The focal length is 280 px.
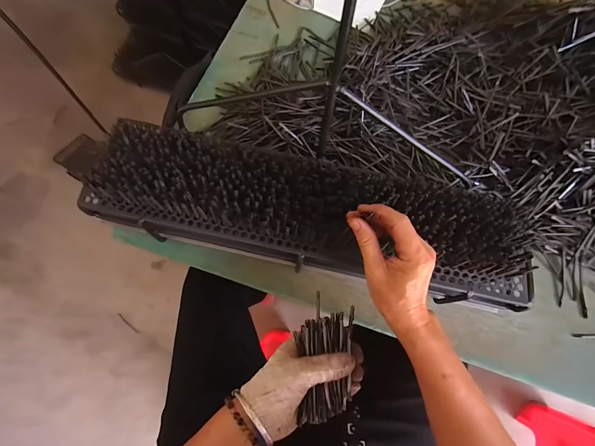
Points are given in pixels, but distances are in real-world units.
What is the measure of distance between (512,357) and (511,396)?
766mm

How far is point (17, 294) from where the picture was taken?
1242mm

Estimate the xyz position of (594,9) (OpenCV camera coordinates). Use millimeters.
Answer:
(484, -348, 459)

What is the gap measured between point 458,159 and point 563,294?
0.271 meters

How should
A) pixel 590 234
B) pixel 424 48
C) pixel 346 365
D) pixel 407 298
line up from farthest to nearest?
1. pixel 424 48
2. pixel 590 234
3. pixel 346 365
4. pixel 407 298

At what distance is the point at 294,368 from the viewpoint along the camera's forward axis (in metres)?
0.295

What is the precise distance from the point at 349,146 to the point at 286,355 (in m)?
0.343

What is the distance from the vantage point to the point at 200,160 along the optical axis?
364 millimetres

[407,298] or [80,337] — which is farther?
[80,337]

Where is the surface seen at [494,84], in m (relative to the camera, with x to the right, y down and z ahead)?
(0.364, -0.256, 0.518)

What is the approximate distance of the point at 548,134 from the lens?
0.463m

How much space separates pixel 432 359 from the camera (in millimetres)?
265

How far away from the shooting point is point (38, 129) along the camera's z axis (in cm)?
112.1

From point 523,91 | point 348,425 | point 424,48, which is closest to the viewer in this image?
point 348,425

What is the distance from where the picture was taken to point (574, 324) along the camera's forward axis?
0.432 meters

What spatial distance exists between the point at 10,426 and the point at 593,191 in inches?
61.75

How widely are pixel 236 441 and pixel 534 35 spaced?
30.33 inches

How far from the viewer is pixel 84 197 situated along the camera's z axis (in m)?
0.370

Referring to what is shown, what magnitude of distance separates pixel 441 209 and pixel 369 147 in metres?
0.182

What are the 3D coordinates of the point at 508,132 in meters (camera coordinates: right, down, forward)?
(0.357, -0.153, 0.476)

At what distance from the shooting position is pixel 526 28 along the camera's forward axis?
51.7cm

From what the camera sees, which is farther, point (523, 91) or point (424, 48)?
point (424, 48)

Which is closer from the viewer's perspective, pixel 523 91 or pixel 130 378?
pixel 523 91
